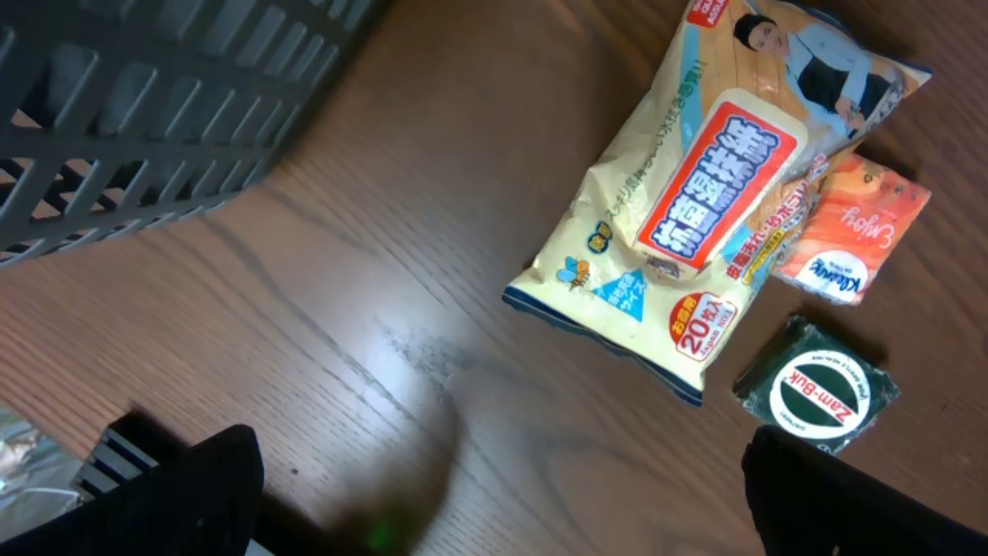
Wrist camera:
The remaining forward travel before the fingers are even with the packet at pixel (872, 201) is 18.5 centimetres.
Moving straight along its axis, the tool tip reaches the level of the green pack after 16.1 centimetres.
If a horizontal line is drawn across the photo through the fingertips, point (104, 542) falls below it.
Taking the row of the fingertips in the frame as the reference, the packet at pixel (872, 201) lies above it.
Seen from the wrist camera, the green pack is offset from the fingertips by 18.3 centimetres right.
